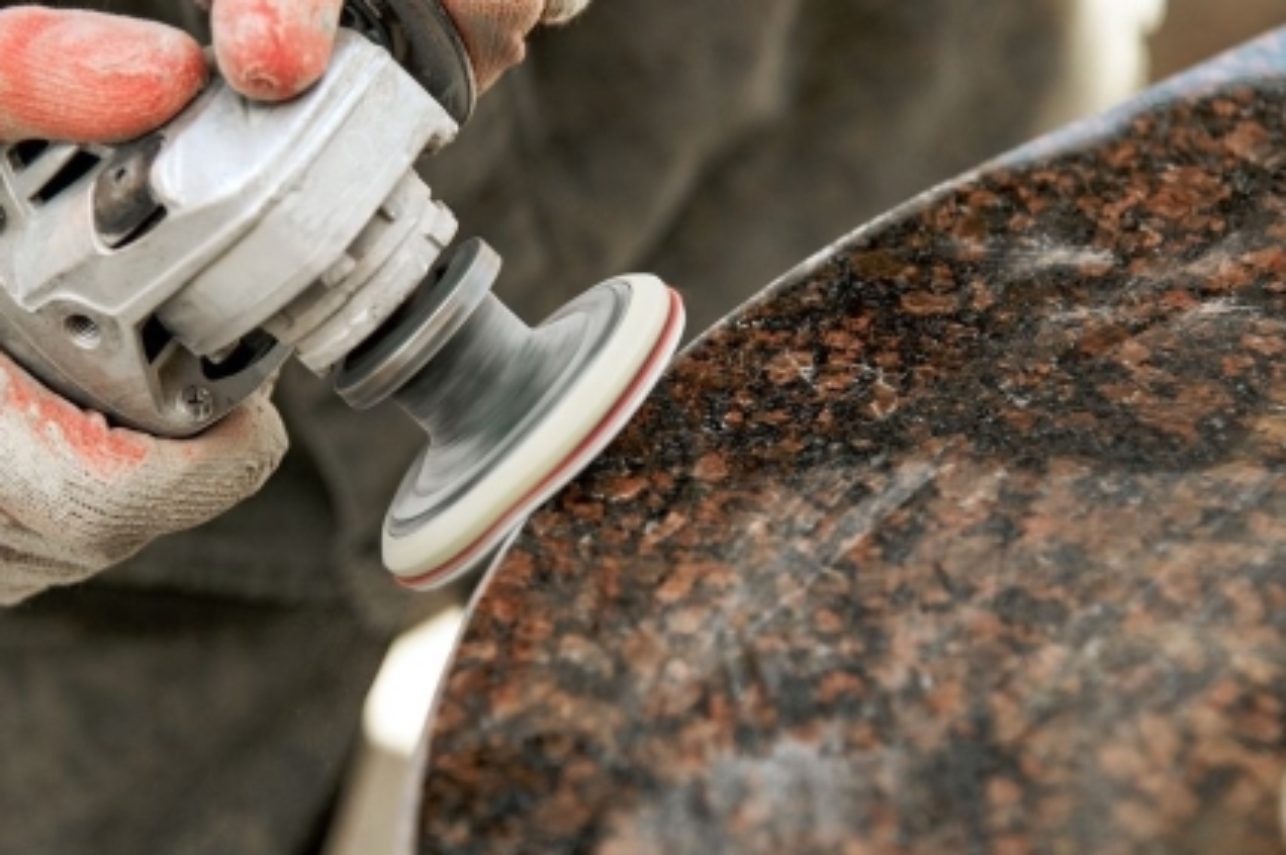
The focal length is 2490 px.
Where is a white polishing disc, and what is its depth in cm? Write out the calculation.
Position in the image: (547, 444)
Edges: (410, 586), (680, 298)
Size in the image = √((680 − 410)² + (586 − 298)²) = 395 px
Real size ≈ 9.4 cm
Depth = focal length × real size ÷ size in the image = 2490 × 9.4 ÷ 395 = 59.3 cm
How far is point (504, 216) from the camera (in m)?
0.932
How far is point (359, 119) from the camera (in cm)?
57.1
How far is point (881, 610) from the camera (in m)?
0.554
